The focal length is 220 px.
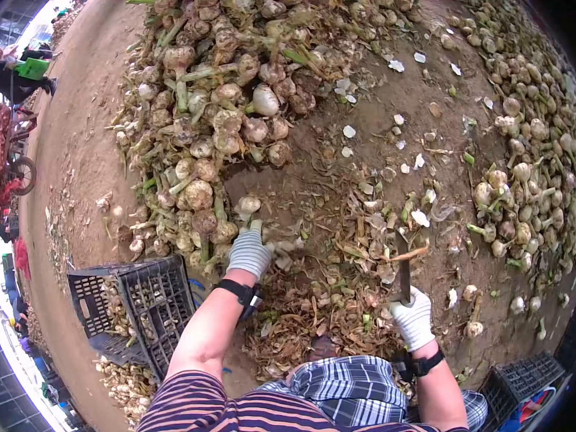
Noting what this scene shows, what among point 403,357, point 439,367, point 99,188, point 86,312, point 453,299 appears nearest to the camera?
point 439,367

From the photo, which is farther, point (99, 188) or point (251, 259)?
point (99, 188)

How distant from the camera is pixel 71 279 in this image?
17.78 inches

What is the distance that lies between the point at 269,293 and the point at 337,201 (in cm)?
26.6

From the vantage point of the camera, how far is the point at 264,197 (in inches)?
20.06

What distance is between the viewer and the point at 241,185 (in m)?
0.522

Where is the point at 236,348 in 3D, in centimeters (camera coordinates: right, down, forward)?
(-14.2, 38.5, 55.0)

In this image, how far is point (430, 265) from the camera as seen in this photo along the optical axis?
43.6 cm

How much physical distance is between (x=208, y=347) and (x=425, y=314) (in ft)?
1.193

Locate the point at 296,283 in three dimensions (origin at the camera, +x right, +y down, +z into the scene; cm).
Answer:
(2.2, 15.5, 49.9)

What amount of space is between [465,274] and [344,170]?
410 mm

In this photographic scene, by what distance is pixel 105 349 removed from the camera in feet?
1.462

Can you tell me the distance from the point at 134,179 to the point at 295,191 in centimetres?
55.6

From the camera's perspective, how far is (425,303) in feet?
1.039

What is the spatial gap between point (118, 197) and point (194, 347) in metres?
0.690

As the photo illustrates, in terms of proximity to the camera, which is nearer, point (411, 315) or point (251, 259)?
point (411, 315)

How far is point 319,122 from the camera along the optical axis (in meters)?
0.476

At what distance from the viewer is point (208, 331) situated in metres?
0.281

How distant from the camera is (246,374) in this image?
1.771 ft

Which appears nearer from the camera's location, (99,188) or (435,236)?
(435,236)

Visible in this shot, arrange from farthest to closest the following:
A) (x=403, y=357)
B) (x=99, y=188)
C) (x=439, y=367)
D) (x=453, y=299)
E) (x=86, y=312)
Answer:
(x=99, y=188)
(x=86, y=312)
(x=453, y=299)
(x=403, y=357)
(x=439, y=367)

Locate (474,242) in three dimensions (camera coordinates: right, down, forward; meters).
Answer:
(0.478, 0.061, 0.413)

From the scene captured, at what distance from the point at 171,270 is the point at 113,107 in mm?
783
